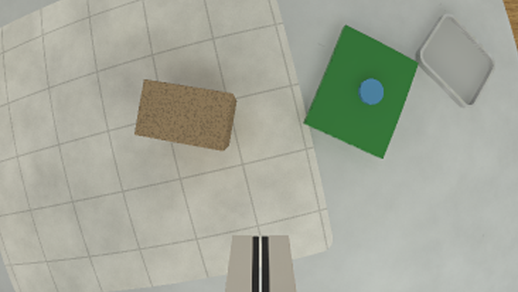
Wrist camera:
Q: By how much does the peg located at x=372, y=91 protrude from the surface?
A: ~0.006 meters
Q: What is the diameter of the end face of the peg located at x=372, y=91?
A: ~0.022 meters
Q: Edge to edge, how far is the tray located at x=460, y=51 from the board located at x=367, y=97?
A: ~0.005 meters
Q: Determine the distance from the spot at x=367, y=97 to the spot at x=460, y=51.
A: ~0.127 meters
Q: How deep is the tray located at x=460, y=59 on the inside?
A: ~0.008 meters
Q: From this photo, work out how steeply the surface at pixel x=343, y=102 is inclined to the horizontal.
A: ~0 degrees
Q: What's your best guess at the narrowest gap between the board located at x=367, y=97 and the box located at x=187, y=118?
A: ~0.061 meters
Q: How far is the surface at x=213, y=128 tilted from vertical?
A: ~90 degrees
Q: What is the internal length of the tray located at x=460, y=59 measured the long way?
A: ~0.076 meters
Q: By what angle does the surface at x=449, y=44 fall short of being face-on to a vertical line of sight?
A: ~0 degrees
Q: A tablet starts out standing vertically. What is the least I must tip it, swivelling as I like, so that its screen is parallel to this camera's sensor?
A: ~87 degrees
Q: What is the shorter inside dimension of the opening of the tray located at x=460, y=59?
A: ~0.063 meters
